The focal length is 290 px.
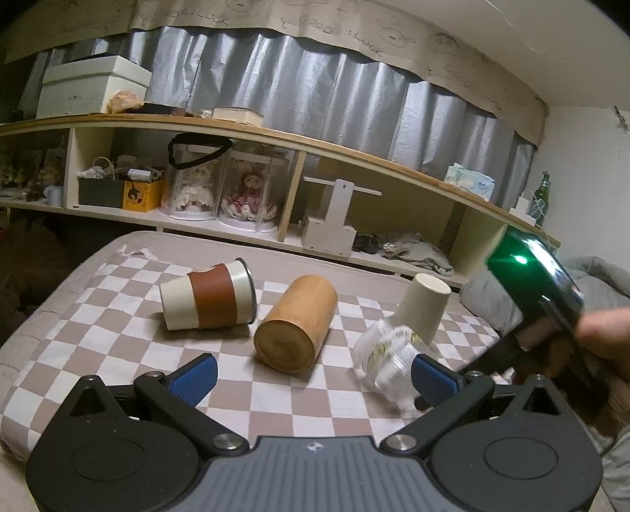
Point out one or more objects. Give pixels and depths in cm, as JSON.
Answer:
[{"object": "checkered cloth", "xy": [118, 315], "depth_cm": 29.9}, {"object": "shelf", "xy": [315, 142], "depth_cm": 64.9}, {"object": "brown sleeve", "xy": [208, 295], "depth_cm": 30.2}, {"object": "cream cup", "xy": [423, 311], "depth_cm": 36.5}, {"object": "wooden cup", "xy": [295, 322], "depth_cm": 28.2}]

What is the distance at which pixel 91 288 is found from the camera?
320mm

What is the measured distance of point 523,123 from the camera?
893mm

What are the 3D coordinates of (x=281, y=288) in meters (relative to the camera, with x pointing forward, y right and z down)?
(0.473, -0.052, 0.001)

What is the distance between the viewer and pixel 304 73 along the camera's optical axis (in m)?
0.818

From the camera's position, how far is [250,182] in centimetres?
78.2

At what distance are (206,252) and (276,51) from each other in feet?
2.422

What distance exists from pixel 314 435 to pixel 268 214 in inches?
25.89

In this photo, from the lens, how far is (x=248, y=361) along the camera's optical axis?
30.7 cm

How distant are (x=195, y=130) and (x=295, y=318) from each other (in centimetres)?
59.1

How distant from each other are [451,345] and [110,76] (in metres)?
1.009

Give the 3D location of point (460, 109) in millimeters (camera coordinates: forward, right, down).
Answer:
(898, 576, -699)

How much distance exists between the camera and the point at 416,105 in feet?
2.909

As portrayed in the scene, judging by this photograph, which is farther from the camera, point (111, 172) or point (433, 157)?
point (433, 157)

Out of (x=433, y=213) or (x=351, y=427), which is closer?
(x=351, y=427)

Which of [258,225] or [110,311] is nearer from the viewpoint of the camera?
[110,311]

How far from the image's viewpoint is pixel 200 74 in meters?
0.797

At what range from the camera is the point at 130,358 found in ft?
0.831
